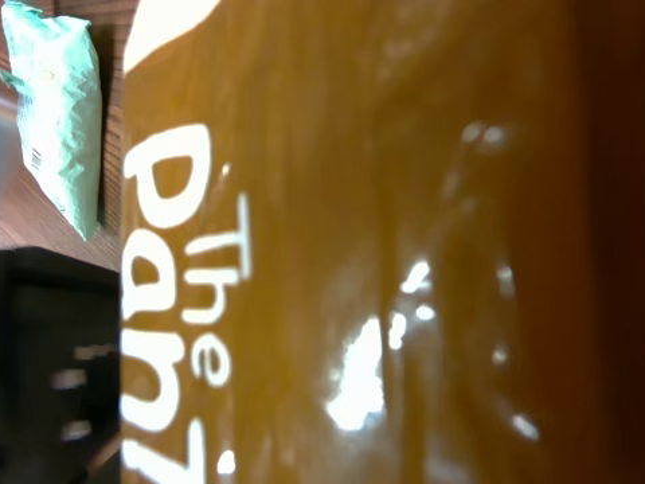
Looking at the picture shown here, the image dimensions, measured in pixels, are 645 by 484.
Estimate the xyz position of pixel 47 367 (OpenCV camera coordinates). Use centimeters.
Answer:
(-8.0, 3.7, 12.5)

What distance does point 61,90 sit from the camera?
208 mm

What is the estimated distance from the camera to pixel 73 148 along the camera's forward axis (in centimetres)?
22.8

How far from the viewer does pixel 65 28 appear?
197mm

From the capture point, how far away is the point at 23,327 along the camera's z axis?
12.0cm

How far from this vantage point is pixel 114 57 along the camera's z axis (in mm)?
216

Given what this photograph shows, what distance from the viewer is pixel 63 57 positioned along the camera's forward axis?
20.0 cm

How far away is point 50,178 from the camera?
24.8cm

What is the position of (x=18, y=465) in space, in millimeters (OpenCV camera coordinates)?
(-85, 63, 120)

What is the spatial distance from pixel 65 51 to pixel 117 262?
121 mm

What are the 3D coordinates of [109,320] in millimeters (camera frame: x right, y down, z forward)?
(-71, 26, 143)

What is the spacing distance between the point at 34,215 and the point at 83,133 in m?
0.171

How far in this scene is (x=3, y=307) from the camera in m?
0.119

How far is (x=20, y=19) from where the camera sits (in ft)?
0.683
